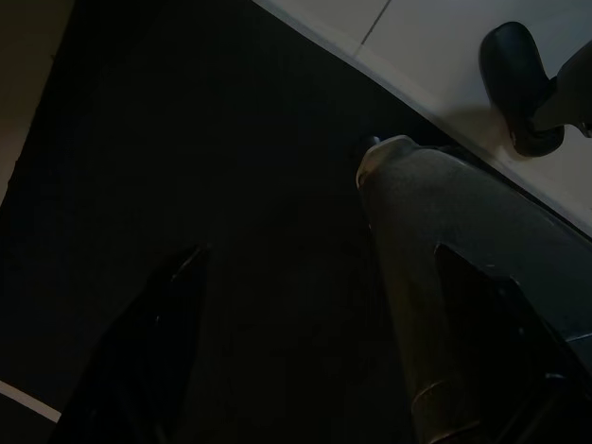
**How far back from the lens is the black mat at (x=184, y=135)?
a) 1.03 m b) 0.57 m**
b) 0.57 m

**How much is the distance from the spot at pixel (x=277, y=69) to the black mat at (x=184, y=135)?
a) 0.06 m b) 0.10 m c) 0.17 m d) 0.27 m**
c) 0.17 m

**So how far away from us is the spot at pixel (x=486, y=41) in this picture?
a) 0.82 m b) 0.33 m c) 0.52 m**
c) 0.52 m

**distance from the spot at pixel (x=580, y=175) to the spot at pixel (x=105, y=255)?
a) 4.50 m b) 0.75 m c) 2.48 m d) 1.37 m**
b) 0.75 m

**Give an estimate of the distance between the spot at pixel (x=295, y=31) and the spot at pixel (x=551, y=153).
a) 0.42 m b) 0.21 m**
a) 0.42 m

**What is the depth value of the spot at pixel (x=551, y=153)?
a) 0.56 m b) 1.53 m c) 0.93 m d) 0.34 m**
a) 0.56 m

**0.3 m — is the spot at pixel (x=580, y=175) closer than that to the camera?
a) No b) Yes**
a) No

